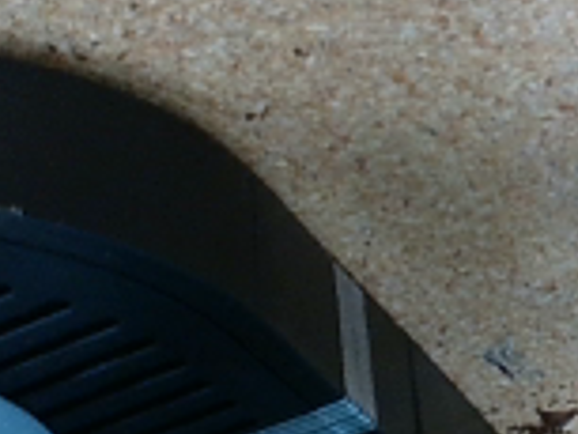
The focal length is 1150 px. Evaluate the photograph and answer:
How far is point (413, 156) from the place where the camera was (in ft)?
0.58

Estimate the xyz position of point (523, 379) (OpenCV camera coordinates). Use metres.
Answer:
(0.047, 0.032, 0.228)

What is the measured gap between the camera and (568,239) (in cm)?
19.6

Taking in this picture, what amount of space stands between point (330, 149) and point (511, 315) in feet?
0.19

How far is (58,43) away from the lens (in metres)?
0.16

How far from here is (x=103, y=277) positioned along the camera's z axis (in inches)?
5.86

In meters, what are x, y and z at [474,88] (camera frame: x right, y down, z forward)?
(0.027, -0.019, 0.168)

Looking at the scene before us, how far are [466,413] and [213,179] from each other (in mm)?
88

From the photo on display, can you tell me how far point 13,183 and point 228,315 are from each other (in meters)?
0.03

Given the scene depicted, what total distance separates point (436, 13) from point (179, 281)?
1.97 inches

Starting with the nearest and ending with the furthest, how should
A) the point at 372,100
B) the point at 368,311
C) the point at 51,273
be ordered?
the point at 51,273 → the point at 372,100 → the point at 368,311

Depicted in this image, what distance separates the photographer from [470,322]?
21.3cm

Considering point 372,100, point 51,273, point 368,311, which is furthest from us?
point 368,311

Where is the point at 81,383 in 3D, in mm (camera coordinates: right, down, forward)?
(-29, 23, 167)

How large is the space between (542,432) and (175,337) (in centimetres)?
11.3

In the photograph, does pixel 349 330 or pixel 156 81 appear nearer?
pixel 156 81

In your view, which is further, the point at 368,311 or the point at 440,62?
the point at 368,311

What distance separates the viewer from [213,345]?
16.1 centimetres

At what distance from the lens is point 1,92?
0.498ft

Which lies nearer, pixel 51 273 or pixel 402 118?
pixel 51 273

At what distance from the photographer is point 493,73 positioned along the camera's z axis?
165 millimetres

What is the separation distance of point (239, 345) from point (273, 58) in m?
0.04

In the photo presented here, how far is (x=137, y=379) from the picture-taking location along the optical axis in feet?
0.55
